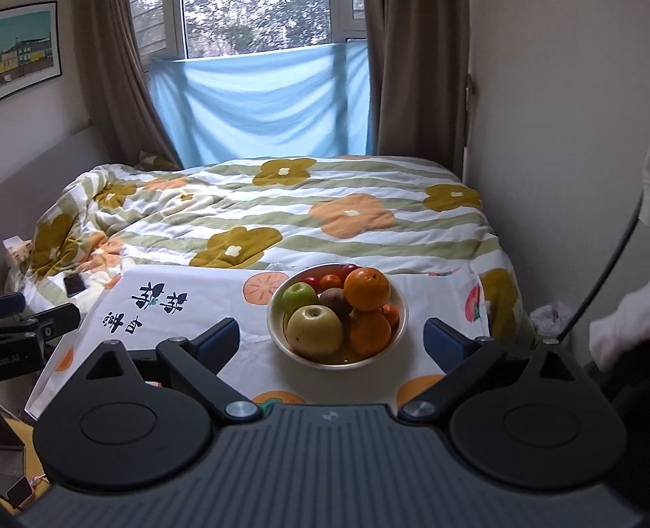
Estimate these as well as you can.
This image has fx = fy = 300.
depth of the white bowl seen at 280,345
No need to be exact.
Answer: Close to 37 centimeters.
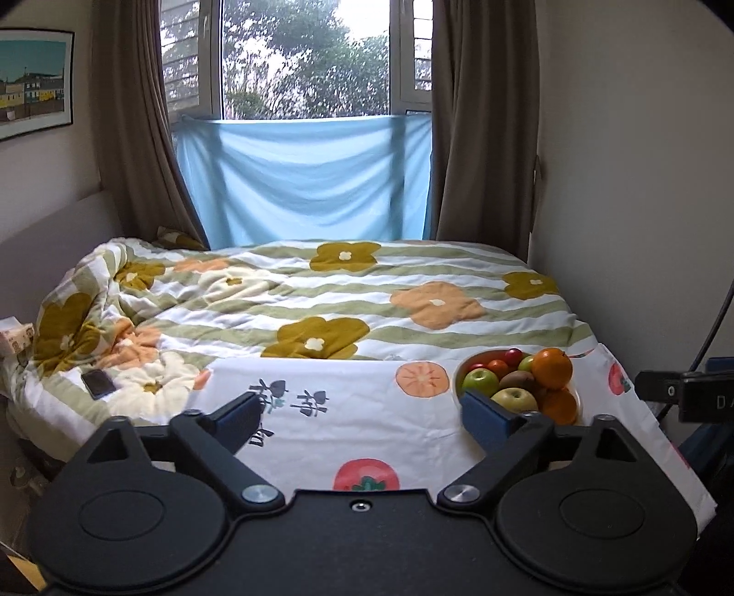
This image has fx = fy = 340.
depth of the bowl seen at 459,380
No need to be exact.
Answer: Close to 46 centimeters.
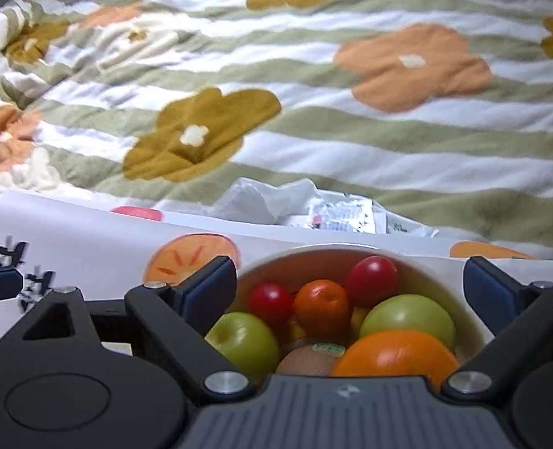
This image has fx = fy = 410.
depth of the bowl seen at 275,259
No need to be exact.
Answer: Close to 27 centimeters.
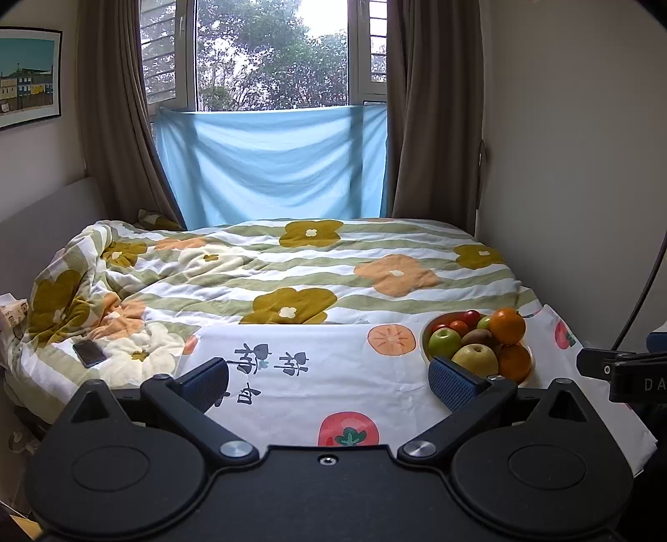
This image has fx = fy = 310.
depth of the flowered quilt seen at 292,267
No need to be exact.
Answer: Close to 112 centimeters.
